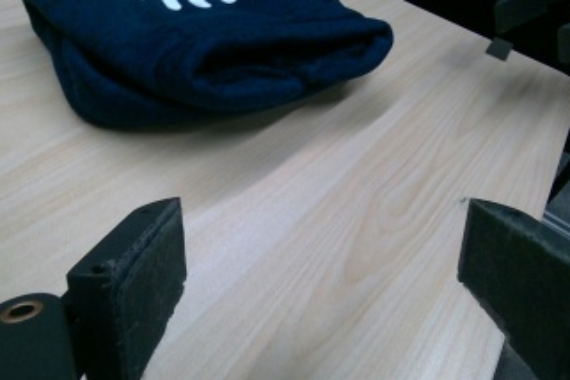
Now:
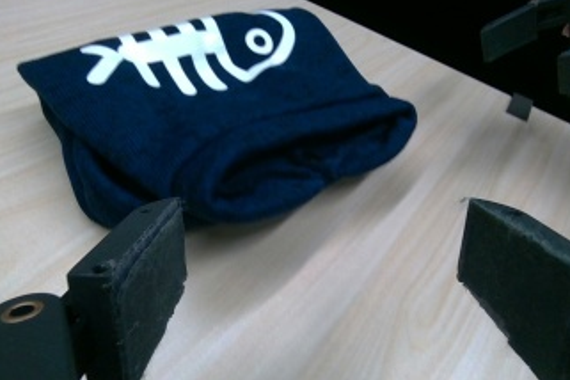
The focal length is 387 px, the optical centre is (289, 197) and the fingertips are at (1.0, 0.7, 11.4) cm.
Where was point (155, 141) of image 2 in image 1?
[140, 38]
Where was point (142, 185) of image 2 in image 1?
[128, 74]
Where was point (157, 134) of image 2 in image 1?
[142, 32]
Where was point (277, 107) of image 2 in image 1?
[259, 19]
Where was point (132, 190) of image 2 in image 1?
[118, 81]
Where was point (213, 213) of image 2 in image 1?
[195, 92]
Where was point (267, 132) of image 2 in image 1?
[247, 31]
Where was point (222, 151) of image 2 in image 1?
[203, 40]
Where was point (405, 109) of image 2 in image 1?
[382, 27]
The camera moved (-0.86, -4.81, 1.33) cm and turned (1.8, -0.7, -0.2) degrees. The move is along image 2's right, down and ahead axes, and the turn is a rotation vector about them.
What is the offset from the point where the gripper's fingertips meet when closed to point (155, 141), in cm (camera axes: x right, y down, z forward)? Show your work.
Same point in image 1: (140, 38)
Lens distortion: small
With the camera's turn undone = (140, 38) rotated by (-1.8, 0.7, 0.2) degrees = (148, 52)
Disparity in y = 52 − 141 = -89 px
Pixels from centre = 52 − 197 = -145 px
Depth = (focal length × move down − pixels from centre × move ahead) / disparity = (387 × (-4.81) − (-145) × 1.33) / (-89) = (-1861.47 − (-192.85)) / (-89) = -1668.62 / (-89) = 18.7 cm
Right of the camera = (x − centre x) × depth / focal length = (155 − 289) × 18.7 / 387 = -6.5 cm
Down from the camera = (y − centre y) × depth / focal length = (141 − 197) × 18.7 / 387 = -2.7 cm
Offset = (right, down, depth) − fingertips = (-6.5, -2.7, 18.7) − (1.0, 0.7, 11.4) = (-7.5, -3.4, 7.3) cm
Between the fingers? no
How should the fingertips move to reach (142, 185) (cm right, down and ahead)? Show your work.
Same point in image 1: (128, 74)
Lens distortion: small
With the camera's turn undone = (128, 74) rotated by (-1.8, 0.7, 0.2) degrees = (135, 87)
Disparity in y = 87 − 185 = -98 px
Pixels from centre = 87 − 197 = -110 px
Depth = (focal length × move down − pixels from centre × move ahead) / disparity = (387 × (-4.81) − (-110) × 1.33) / (-98) = (-1861.47 − (-146.3)) / (-98) = -1715.17 / (-98) = 17.5 cm
Right of the camera = (x − centre x) × depth / focal length = (142 − 289) × 17.5 / 387 = -6.6 cm
Down from the camera = (y − centre y) × depth / focal length = (185 − 197) × 17.5 / 387 = -0.5 cm
Offset = (right, down, depth) − fingertips = (-6.6, -0.5, 17.5) − (1.0, 0.7, 11.4) = (-7.6, -1.2, 6.1) cm
Between the fingers? no
